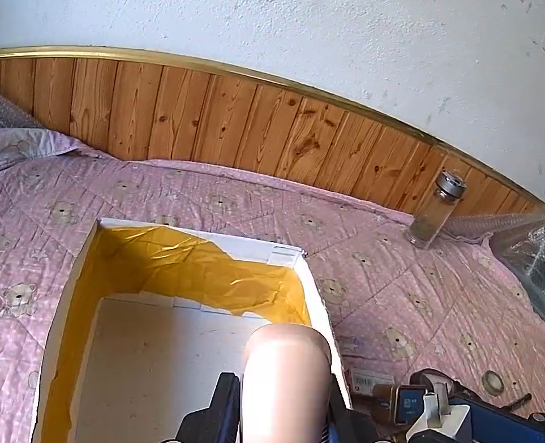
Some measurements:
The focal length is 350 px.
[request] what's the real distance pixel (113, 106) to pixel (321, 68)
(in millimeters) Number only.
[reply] 413
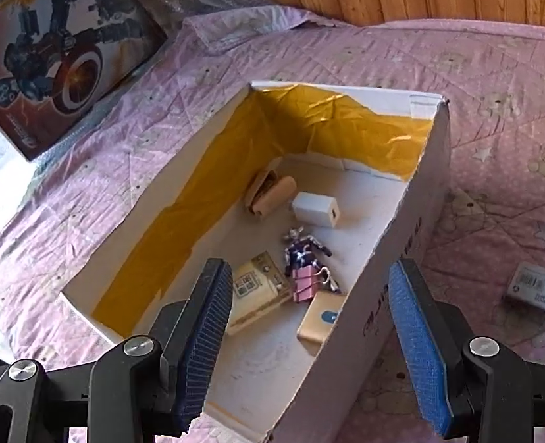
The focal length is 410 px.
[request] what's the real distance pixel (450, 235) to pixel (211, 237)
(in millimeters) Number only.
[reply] 254
